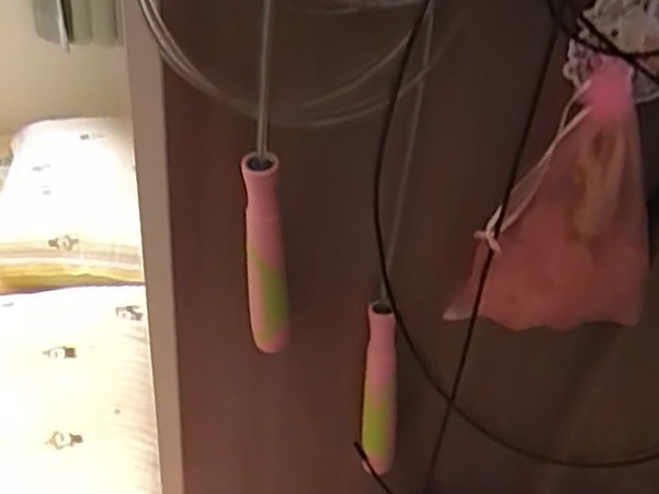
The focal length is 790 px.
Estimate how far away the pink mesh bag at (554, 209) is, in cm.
44.0
